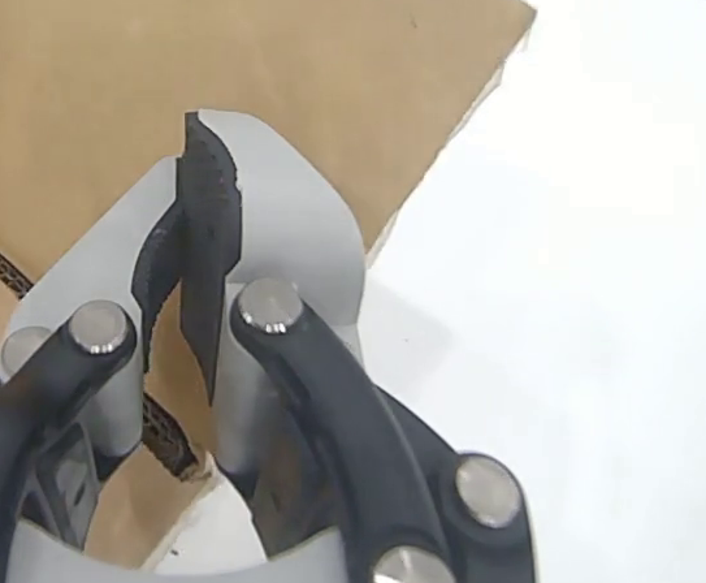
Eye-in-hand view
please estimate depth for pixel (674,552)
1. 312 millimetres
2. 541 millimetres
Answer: 1
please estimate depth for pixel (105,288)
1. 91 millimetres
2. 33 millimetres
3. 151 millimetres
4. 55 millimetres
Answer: 1
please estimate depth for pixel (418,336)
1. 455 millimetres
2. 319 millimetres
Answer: 2
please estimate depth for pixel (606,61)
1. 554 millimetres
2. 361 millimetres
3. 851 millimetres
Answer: 2
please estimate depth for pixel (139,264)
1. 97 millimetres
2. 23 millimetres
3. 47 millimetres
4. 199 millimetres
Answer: 1
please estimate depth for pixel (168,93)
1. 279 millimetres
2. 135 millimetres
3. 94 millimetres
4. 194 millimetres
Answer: 2
